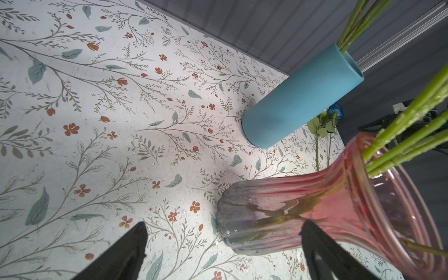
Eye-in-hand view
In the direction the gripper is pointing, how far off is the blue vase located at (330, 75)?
7.1 in
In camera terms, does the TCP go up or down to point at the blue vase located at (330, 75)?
up
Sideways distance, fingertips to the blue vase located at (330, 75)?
right by 6.1 in
